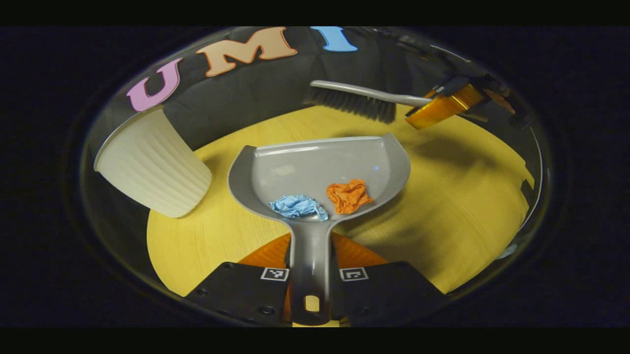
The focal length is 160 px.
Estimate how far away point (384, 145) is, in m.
0.196
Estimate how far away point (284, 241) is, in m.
0.117
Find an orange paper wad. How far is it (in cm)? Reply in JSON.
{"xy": [349, 195], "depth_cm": 16.5}
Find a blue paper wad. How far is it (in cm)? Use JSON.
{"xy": [298, 207], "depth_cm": 16.7}
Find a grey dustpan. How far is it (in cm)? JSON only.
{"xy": [320, 167], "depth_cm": 19.6}
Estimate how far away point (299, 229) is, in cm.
12.2
